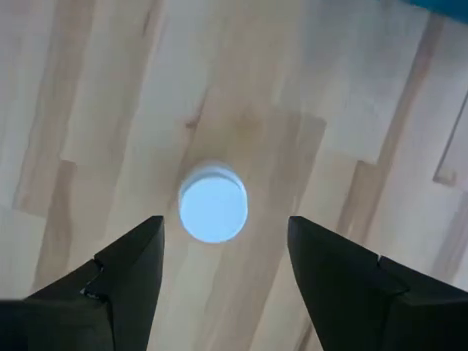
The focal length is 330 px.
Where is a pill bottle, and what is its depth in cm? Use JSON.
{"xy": [212, 208], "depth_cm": 17.0}
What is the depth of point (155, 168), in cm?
23.9
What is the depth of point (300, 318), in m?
0.257
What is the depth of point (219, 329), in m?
0.261
